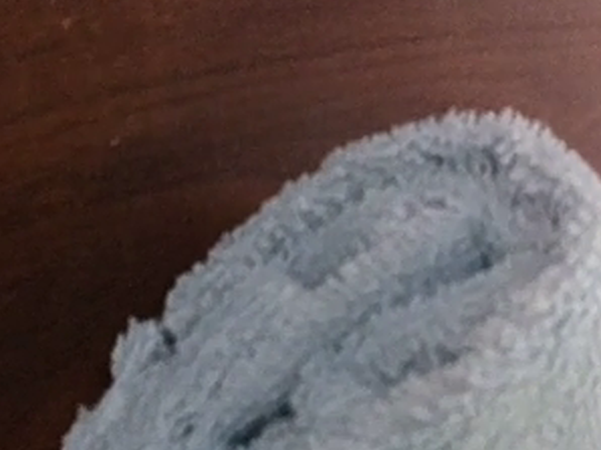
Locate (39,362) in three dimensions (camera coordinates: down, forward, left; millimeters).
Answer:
(19, 94, 39)

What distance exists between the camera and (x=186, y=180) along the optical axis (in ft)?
0.362

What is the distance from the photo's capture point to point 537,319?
0.068 m

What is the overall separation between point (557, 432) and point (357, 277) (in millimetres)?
33

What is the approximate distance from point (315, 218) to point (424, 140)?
0.018m

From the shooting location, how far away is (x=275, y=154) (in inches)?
4.82

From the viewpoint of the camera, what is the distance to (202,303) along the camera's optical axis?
3.76 inches

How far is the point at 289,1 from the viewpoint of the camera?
0.123 metres

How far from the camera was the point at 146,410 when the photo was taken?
0.089m

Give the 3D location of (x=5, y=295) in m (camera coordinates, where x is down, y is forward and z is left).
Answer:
(0.009, 0.091, 0.042)

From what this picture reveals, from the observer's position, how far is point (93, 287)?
3.93 inches

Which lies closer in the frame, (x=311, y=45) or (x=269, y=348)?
(x=269, y=348)

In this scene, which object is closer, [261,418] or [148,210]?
[261,418]

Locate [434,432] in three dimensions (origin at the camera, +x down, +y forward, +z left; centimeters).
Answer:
(2.2, 6.9, -1.4)

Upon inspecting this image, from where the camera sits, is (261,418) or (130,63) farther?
(130,63)

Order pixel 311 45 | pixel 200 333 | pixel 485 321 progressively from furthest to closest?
pixel 311 45 → pixel 200 333 → pixel 485 321

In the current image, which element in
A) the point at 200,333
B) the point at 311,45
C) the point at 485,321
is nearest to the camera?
the point at 485,321

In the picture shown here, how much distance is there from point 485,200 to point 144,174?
0.174 ft

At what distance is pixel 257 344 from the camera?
0.085 metres

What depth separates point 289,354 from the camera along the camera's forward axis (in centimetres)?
8.3

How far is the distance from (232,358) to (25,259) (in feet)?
0.113

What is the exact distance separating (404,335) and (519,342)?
14 millimetres

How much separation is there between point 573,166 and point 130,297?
2.67 inches
